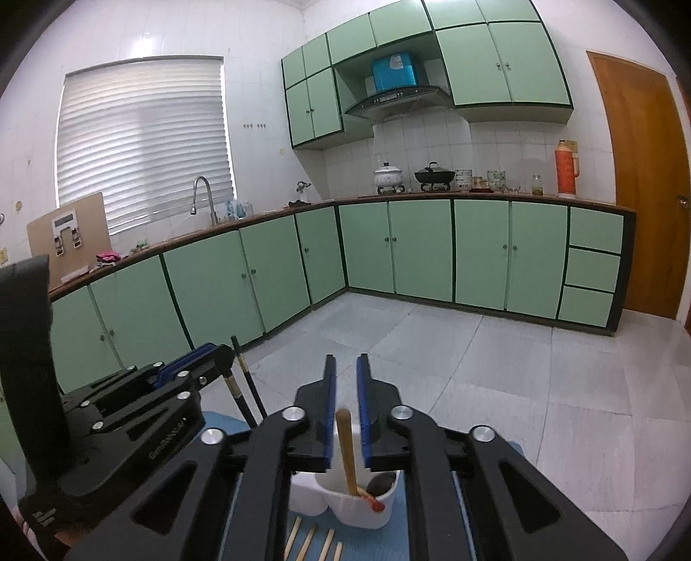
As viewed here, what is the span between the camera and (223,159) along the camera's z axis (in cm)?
172.0

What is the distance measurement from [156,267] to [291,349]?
2.954ft

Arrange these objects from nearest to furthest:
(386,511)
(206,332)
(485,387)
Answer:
(386,511)
(485,387)
(206,332)

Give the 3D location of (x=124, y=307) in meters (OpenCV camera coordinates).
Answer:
(-1.080, 0.068, 0.959)

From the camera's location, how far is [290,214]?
1.686 m

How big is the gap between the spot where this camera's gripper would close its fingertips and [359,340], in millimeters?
1429

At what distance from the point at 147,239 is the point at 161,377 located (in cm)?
179.9

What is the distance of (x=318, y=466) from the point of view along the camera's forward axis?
6.4 cm

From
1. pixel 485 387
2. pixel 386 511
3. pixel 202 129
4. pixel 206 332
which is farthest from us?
pixel 202 129

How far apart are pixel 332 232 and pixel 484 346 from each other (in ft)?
4.520

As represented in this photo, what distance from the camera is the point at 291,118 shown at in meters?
2.042

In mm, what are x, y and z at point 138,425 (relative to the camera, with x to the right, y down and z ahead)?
(-86, 55, 75)

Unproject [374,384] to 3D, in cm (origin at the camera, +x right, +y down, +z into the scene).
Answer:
(1.1, 3.5, 9.7)

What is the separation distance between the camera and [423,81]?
1.509 meters

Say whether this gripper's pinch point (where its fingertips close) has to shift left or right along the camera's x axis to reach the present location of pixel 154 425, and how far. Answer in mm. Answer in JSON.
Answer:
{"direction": "left", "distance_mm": 77}

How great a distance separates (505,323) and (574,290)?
0.497 metres

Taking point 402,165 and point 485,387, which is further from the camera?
point 402,165

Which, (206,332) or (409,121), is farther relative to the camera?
(409,121)

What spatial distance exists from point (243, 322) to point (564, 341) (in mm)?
1909

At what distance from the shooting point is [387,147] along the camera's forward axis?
2074 millimetres

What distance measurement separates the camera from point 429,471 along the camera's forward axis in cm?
5.2

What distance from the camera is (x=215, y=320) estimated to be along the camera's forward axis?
137.0 centimetres

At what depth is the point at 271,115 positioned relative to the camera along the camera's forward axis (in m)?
1.938

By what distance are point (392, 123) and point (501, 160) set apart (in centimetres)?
98.6

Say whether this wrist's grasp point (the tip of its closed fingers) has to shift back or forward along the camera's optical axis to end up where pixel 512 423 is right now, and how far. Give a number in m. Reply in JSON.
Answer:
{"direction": "forward", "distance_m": 0.647}

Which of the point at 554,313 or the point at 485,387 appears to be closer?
the point at 485,387

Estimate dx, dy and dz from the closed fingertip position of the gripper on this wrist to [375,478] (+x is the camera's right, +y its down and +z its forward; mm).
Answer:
(25, 123, 58)
